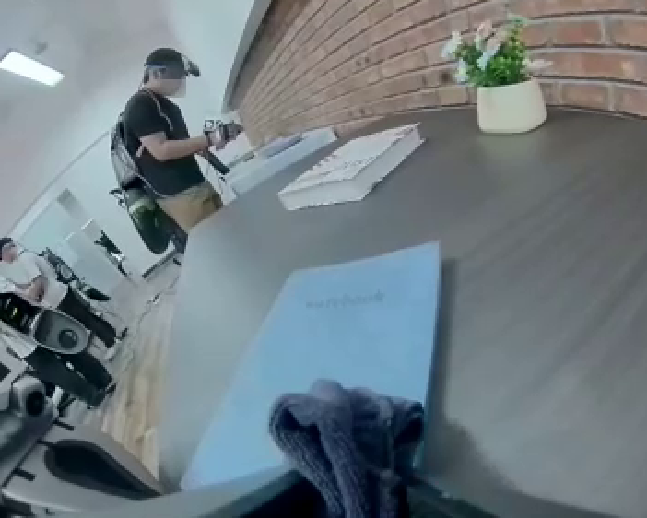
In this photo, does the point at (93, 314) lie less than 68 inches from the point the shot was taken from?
No.
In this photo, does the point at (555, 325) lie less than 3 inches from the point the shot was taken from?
No.
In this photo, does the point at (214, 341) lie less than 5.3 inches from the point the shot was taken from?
No.
